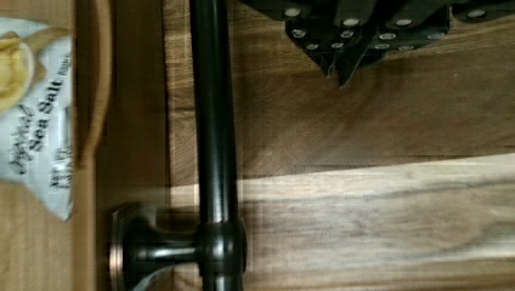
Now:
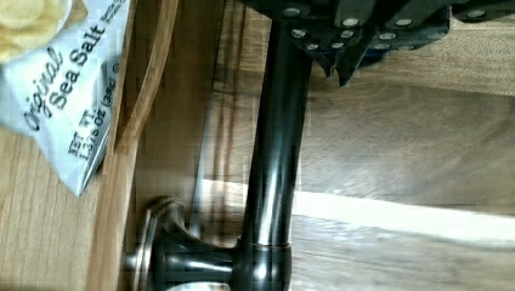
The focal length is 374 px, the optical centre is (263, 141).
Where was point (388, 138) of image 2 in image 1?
[282, 122]
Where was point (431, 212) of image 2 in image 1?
[331, 175]
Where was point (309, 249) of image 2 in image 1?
hidden
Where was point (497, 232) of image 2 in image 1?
[389, 178]
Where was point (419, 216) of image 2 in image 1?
[322, 180]
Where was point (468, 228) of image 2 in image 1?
[364, 181]
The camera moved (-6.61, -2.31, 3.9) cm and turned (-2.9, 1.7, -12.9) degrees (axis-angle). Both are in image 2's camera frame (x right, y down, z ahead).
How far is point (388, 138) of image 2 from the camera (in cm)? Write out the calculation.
Same point in image 1: (282, 122)
Lens distortion: small
Without the rotation = (282, 122) rotated by (2.9, -1.7, 12.9) degrees = (277, 107)
Parallax in x = 277 - 388 = -111 px
Pixels from centre = 277 - 263 = 14 px
Depth = (focal length * move right - pixels from centre * move ahead) / parallax = (374 * (-6.61) - 14 * 3.9) / (-111) = (-2472.14 - 54.6) / (-111) = -2526.74 / (-111) = 22.8 cm
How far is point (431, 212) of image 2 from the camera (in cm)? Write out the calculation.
Same point in image 1: (331, 175)
Lens distortion: small
Without the rotation = (331, 175) rotated by (2.9, -1.7, 12.9) degrees = (312, 169)
Parallax in x = 312 - 431 = -119 px
Pixels from centre = 312 - 263 = 49 px
Depth = (focal length * move right - pixels from centre * move ahead) / parallax = (374 * (-6.61) - 49 * 3.9) / (-119) = (-2472.14 - 191.1) / (-119) = -2663.24 / (-119) = 22.4 cm
